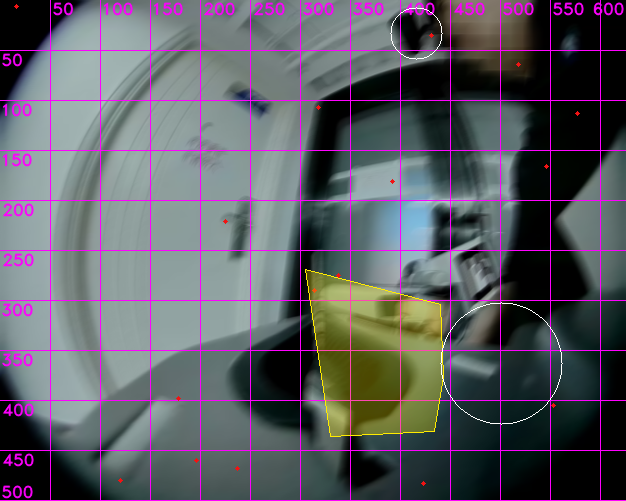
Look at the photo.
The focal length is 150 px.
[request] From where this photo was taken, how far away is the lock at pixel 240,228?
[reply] Roughly 73 cm
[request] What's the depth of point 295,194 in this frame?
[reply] Roughly 98 cm
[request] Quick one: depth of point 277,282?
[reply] Roughly 89 cm
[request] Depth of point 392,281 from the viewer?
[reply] Roughly 71 cm
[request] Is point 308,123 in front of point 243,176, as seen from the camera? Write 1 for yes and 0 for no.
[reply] 0
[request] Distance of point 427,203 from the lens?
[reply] Roughly 65 cm
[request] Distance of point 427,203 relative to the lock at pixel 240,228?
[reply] Roughly 100 cm
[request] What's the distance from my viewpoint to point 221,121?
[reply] Roughly 57 cm
